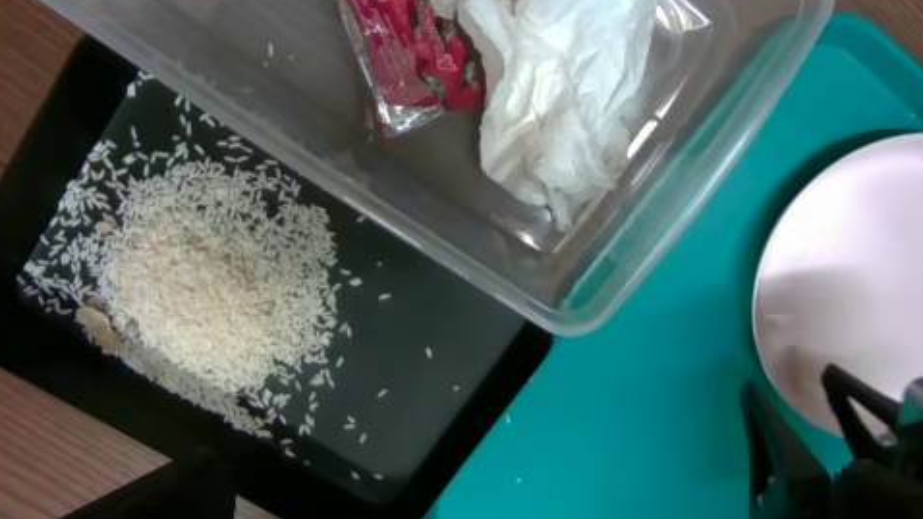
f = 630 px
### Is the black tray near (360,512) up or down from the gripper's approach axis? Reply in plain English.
In the gripper's own frame, pointing straight at the black tray near (360,512) requires the gripper to move down.

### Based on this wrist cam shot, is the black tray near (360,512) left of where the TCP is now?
yep

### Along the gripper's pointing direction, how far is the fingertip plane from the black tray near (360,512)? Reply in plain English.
Projected onto the approach axis, the distance from the fingertips to the black tray near (360,512) comes to 0.21 metres.

